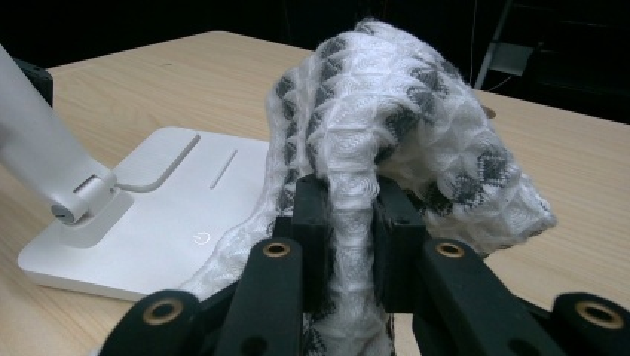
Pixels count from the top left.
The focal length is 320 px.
Depth reading at the hump at <387, 125>? Reply in plain English.
Answer:
The depth is 8.6 centimeters.
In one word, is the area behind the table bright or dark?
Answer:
Dark
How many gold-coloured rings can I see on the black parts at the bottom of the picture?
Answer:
There are four gold-coloured rings.
Which is more close to camera, the spot at pixel <355, 206> or the spot at pixel <144, 157>? Reply in plain English.
Answer:
I'd say the spot at pixel <355, 206>.
Is distance camera to the fabric at <349, 223> smaller than 3.9 centimeters?
Answer:
no
I'd like the distance from the camera to the spot at pixel <127, 230>. Reply in plain English.
Answer:
Somewhere near 20.8 centimeters.
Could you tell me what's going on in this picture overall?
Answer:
A black gripper is pinching a textured white cloth with dark grey patches and holding it up over a light wooden table. To the left is a white device with a flat base and a slanted arm, marked with a small power symbol. The area beyond the table is very dark.
